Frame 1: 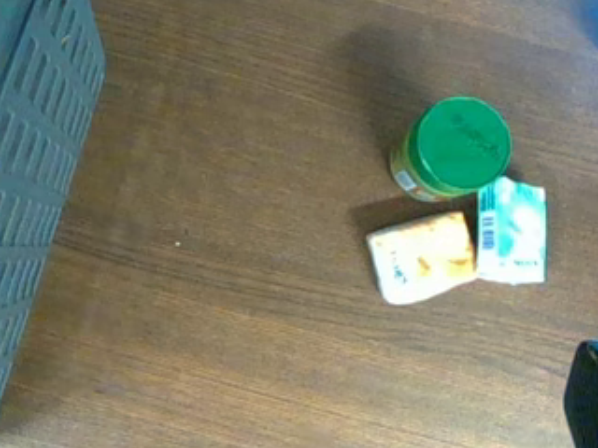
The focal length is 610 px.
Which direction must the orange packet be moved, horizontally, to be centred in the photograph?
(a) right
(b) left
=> (b)
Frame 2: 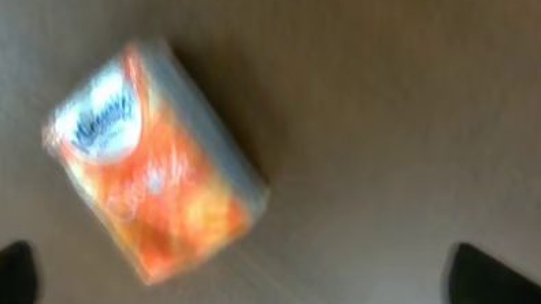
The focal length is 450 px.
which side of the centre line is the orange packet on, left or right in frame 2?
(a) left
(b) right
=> (a)
